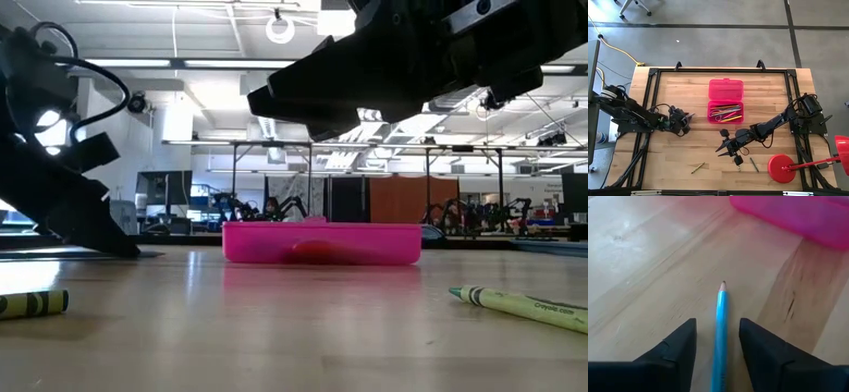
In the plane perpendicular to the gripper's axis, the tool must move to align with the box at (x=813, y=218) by 7.7 centimetres right and 6.6 centimetres up.
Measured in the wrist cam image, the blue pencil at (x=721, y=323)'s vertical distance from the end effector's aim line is 0.6 centimetres up.
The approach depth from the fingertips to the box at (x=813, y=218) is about 5.7 centimetres.
